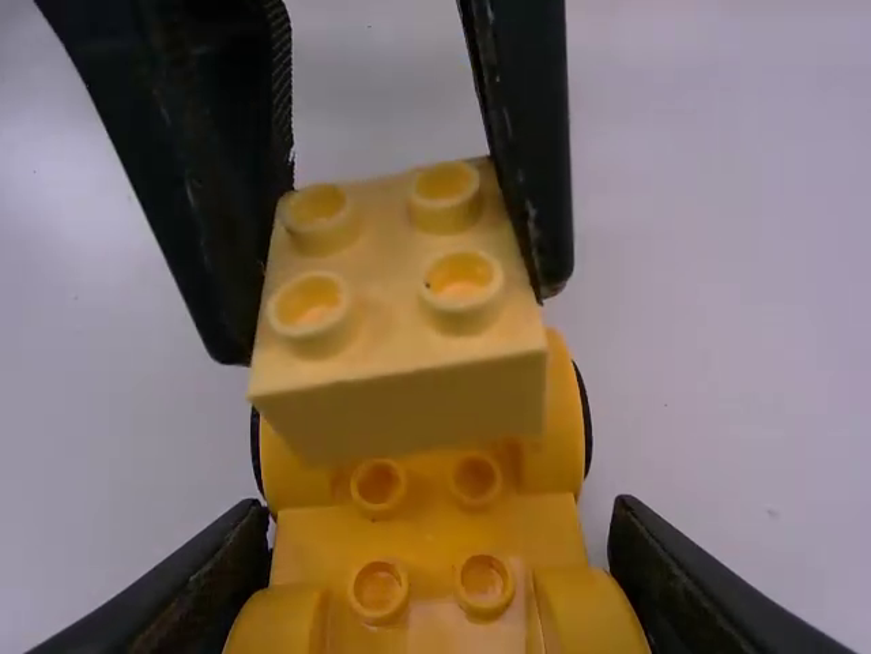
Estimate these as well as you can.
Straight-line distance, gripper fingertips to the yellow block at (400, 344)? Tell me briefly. The straight-line distance between the gripper tips and the yellow block at (400, 344) is 5.1 centimeters.
